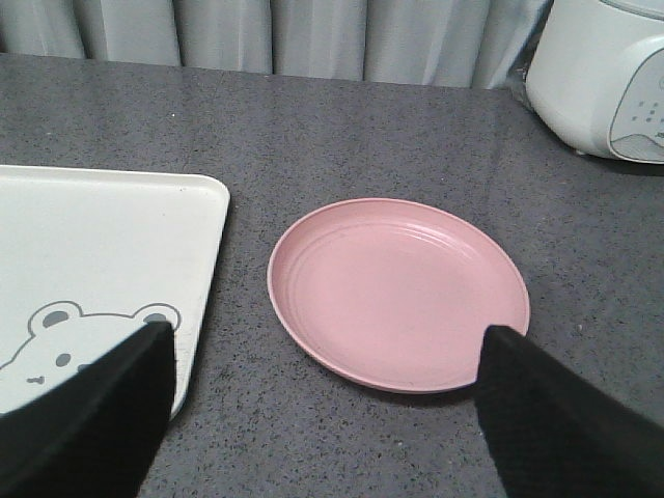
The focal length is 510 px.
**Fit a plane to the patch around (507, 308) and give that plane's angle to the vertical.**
55°

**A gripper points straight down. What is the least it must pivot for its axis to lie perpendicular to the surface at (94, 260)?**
1°

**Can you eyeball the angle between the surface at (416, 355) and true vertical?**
88°

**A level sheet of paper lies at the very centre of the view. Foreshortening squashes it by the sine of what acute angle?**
42°

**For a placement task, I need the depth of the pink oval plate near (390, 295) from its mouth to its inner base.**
20 millimetres

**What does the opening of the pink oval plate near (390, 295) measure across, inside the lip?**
185 millimetres

